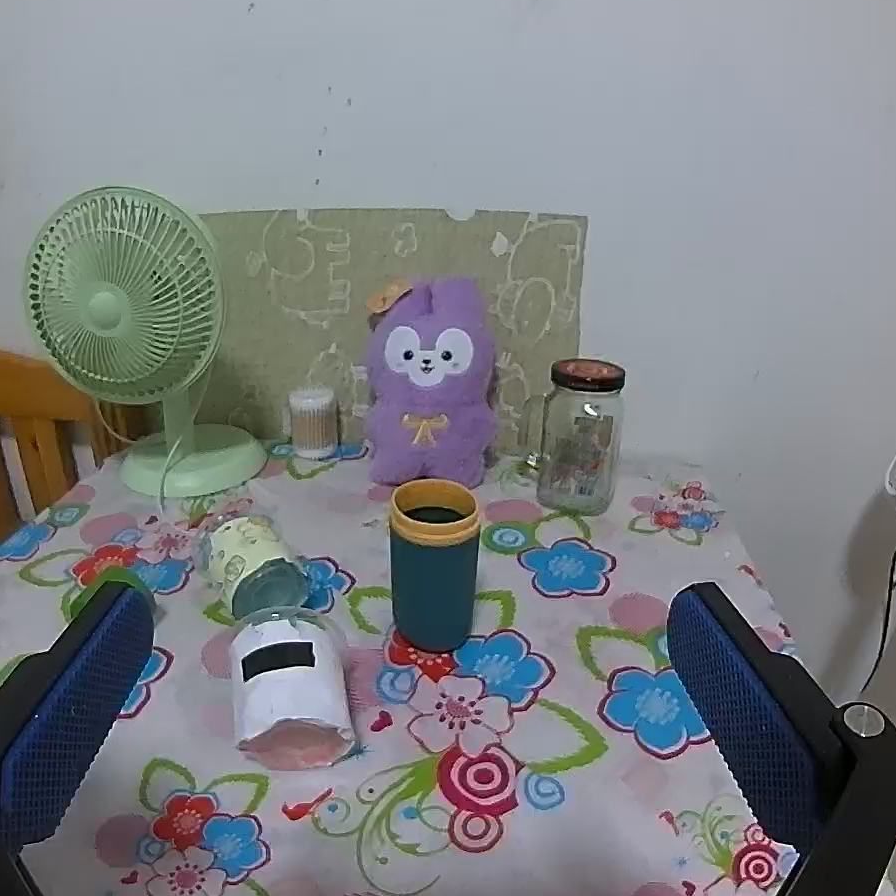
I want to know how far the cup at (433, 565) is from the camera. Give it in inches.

15.0 in

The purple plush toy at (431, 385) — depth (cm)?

62.4 cm

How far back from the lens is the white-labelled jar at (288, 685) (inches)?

11.8 in

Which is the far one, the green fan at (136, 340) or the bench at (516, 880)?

the green fan

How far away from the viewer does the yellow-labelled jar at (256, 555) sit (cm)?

41.4 cm

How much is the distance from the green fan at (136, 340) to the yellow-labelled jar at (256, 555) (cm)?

25.1 cm

